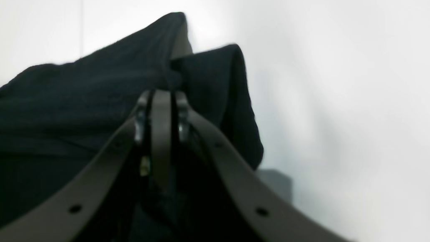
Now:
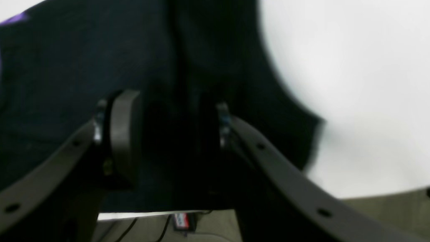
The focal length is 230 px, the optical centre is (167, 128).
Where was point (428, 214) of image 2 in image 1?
out of view
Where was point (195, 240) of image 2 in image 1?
out of view
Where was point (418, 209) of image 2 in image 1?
out of view
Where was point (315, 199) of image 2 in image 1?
on the gripper
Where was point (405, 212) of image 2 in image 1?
out of view
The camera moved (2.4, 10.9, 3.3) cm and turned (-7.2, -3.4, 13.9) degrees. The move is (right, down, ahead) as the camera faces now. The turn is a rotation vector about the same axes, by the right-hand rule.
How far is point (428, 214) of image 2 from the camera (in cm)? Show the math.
In image 1: out of view, so can't triangulate
Depth ≈ 77.8 cm
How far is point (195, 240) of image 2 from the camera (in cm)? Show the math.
In image 1: out of view, so can't triangulate
Depth ≈ 105.9 cm
